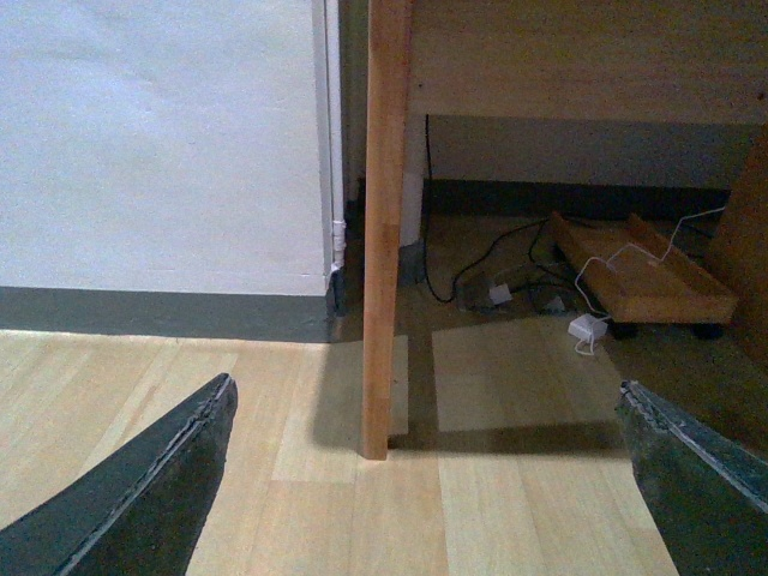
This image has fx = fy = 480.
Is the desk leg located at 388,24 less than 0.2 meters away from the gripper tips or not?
no
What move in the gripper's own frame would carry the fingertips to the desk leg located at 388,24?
0.004 meters to the left, 0.066 meters up and 0.420 meters forward
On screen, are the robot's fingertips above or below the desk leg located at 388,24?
below
